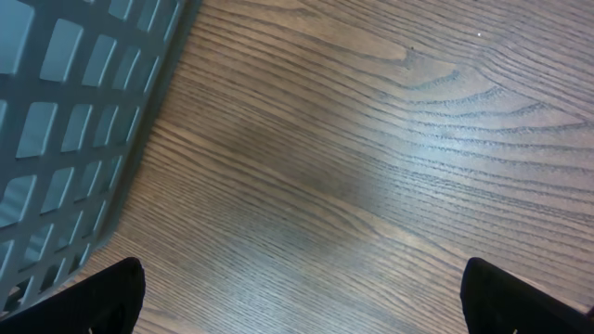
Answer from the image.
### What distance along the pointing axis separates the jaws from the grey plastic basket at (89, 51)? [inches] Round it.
3

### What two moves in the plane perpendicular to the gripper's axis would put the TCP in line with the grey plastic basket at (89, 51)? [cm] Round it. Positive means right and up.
-10, 6

